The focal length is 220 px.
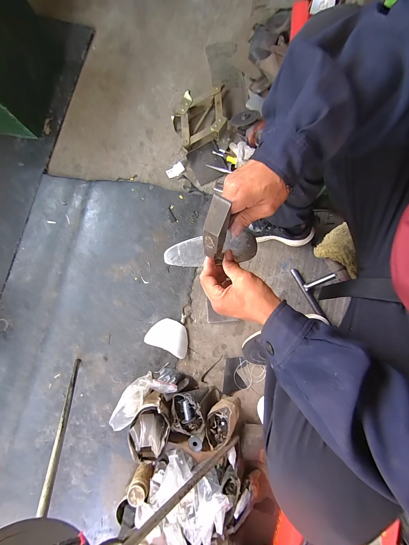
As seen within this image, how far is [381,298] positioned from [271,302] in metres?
0.164

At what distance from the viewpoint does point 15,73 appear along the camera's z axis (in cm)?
65.8

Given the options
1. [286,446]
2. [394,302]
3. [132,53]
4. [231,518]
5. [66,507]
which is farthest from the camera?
[132,53]

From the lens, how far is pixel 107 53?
0.813 metres

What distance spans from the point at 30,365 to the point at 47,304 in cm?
18.4

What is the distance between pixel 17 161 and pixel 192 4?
2.656ft

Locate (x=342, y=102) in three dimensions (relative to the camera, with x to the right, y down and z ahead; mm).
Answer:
(153, -189, 248)

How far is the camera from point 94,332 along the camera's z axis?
2.274 ft

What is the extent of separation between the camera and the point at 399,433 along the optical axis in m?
0.204

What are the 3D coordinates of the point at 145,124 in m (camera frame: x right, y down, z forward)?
(-0.214, -0.535, 0.808)

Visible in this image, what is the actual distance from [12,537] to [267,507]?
0.590m

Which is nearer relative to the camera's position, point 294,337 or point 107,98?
point 294,337

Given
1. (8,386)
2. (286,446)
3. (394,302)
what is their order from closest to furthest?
1. (286,446)
2. (394,302)
3. (8,386)

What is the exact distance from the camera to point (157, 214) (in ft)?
2.484

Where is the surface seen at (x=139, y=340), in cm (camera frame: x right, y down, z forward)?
(-19.8, 20.9, 68.3)

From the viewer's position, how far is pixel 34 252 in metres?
0.740

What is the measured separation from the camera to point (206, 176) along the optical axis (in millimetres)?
767

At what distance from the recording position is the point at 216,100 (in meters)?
0.743

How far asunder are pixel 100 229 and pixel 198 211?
0.338 meters

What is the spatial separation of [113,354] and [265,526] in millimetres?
607

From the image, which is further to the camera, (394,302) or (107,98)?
(107,98)

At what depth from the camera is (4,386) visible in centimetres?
66.8

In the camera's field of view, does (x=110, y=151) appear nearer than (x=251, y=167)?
No
